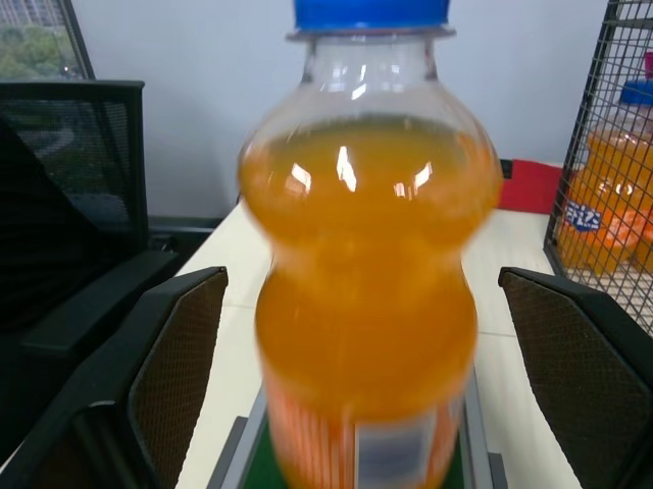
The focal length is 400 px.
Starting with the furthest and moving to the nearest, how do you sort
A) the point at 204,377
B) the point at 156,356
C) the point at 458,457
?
the point at 458,457 > the point at 204,377 > the point at 156,356

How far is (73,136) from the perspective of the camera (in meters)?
0.738

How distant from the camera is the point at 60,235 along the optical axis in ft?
2.472

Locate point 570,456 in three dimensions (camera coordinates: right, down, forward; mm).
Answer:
(45, 39, 73)

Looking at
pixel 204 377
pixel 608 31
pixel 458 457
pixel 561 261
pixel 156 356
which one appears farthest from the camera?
pixel 561 261

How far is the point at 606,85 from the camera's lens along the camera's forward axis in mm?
319

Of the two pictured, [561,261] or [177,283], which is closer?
[177,283]

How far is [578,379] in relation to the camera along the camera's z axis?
71mm

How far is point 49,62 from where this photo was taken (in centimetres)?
90.1

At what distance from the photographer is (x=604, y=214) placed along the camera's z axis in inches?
13.07

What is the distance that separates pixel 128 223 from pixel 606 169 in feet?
2.556

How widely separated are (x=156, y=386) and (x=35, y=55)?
3.753 feet

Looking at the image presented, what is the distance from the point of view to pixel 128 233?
801 millimetres

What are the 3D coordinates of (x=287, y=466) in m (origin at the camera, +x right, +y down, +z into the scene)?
(-0.014, 0.077, 0.140)

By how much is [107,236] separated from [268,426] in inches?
30.53

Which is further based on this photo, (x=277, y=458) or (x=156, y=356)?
(x=277, y=458)

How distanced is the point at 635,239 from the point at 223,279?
0.376 m

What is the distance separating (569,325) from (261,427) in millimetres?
136

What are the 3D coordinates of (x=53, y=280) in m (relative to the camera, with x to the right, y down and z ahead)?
(-0.506, 0.065, 0.739)

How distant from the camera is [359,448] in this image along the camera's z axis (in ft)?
0.356

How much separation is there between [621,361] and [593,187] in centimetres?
33.7

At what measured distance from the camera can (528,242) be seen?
41.4 cm

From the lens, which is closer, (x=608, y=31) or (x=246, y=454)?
(x=246, y=454)
